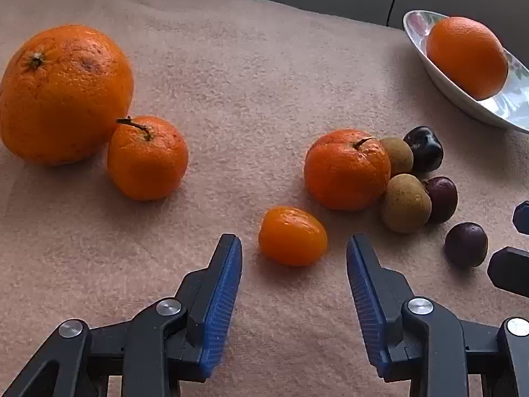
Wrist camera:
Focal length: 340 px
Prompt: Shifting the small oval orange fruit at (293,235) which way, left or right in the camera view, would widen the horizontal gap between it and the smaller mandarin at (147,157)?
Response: Right

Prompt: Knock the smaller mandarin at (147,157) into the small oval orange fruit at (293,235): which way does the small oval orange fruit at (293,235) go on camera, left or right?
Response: Right

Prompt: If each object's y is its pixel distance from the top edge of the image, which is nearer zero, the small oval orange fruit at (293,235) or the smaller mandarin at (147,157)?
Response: The smaller mandarin

